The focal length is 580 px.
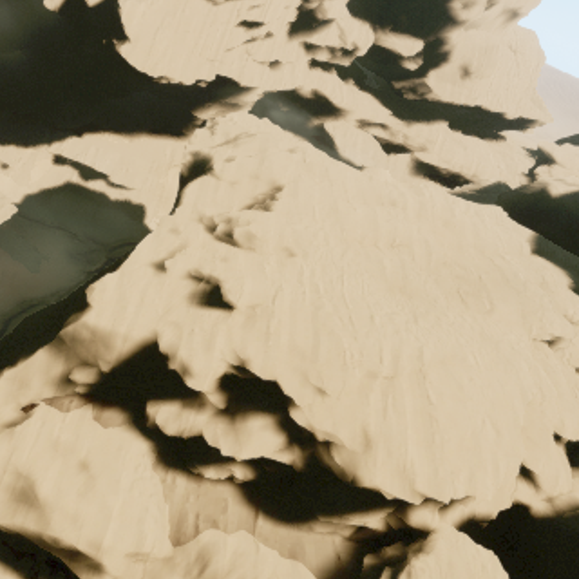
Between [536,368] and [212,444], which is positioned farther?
[536,368]

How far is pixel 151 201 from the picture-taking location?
63784 mm

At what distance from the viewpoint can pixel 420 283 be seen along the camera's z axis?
32.3m

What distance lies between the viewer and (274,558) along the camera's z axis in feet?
79.3

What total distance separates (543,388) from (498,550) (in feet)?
26.6

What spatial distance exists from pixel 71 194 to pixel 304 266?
38343 millimetres

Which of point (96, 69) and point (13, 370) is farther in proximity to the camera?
point (96, 69)

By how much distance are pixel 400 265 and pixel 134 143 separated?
44515 mm

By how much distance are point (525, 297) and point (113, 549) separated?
78.1 ft

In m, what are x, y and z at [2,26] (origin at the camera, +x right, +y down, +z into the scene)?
(-27.86, -25.43, 50.89)

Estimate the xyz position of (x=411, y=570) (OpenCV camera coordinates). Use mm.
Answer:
(4174, 9564, 22811)

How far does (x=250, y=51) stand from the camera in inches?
2418

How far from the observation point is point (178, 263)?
3001 cm

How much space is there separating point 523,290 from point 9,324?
33.6 metres

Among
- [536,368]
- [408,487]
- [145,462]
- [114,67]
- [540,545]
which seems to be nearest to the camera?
[408,487]

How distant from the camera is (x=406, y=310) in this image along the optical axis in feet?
98.2

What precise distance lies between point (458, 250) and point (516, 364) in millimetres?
9546

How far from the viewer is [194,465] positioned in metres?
26.2

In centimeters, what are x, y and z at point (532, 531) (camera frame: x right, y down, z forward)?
(1039, 1005, 2810)

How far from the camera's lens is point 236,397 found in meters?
26.4

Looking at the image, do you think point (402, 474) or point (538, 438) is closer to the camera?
point (402, 474)

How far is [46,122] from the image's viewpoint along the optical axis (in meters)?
58.1

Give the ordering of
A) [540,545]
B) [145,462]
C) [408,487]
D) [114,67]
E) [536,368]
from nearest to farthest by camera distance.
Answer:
[408,487], [145,462], [540,545], [536,368], [114,67]
